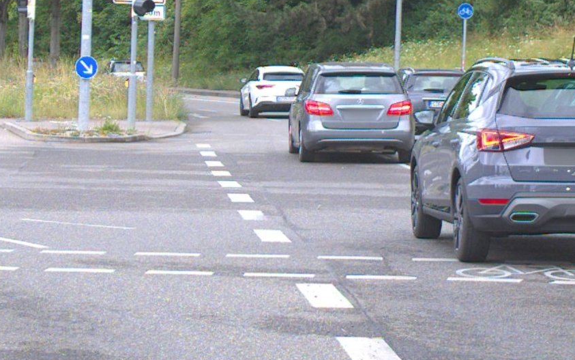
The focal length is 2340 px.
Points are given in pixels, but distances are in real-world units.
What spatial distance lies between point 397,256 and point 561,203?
7.10 ft

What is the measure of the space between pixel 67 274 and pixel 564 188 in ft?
11.5

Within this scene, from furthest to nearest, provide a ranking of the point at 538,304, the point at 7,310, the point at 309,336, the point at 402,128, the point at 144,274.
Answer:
the point at 402,128 > the point at 144,274 > the point at 538,304 > the point at 7,310 > the point at 309,336

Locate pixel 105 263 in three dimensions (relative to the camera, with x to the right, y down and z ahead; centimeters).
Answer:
(-132, 60, 1695)

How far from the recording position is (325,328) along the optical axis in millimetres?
12998

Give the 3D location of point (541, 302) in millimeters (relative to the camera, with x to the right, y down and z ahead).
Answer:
(1592, 760, 14764)

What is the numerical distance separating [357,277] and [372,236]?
455cm

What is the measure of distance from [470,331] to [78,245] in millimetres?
6245

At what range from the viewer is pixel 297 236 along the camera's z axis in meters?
20.3

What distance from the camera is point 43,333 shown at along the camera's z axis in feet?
41.3

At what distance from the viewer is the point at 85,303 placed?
1408 centimetres

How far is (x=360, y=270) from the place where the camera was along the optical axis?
55.4 feet

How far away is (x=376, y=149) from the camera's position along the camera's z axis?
35.2 meters

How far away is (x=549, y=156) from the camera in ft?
54.1

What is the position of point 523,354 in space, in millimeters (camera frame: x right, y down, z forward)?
(1204, 881, 12052)

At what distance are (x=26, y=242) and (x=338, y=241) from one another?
2.71m

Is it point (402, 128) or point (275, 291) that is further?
point (402, 128)

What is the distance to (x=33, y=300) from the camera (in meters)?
14.1

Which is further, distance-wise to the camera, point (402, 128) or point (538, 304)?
point (402, 128)

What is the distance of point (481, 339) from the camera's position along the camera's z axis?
12543 mm

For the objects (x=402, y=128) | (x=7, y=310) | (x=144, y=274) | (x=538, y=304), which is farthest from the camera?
(x=402, y=128)

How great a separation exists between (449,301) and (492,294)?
590mm

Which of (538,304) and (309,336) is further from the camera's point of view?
(538,304)
